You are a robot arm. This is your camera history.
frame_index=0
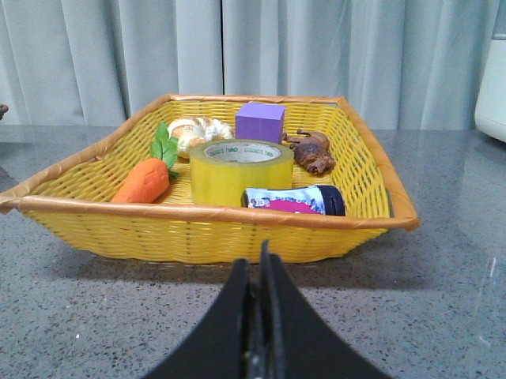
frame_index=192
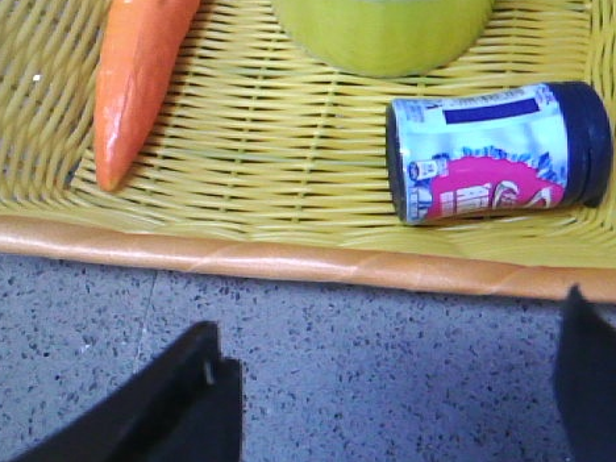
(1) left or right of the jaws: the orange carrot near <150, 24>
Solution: Going by the photo, left.
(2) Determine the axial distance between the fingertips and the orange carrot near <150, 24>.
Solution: 0.184 m more.
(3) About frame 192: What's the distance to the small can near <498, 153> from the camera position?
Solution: It's roughly 0.228 m from the lens.
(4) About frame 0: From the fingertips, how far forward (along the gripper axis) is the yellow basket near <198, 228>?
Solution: Roughly 0.137 m.
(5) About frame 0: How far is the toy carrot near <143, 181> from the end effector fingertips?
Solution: 0.294 m in a straight line.
